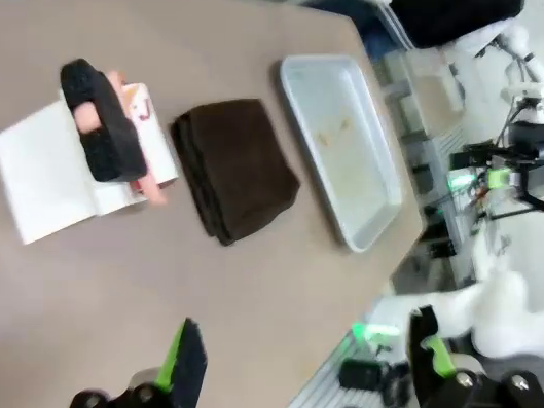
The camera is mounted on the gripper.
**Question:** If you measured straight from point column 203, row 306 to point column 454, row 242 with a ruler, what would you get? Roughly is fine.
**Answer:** Around 1.90 meters

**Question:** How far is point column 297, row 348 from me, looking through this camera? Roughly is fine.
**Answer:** Around 0.51 meters

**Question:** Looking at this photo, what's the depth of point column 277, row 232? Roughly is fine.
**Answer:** Around 0.53 meters

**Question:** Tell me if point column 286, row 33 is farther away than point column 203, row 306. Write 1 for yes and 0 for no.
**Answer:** 1

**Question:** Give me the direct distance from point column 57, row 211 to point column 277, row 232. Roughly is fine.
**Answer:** Around 0.31 meters

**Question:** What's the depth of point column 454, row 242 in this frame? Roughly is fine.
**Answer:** Around 1.95 meters

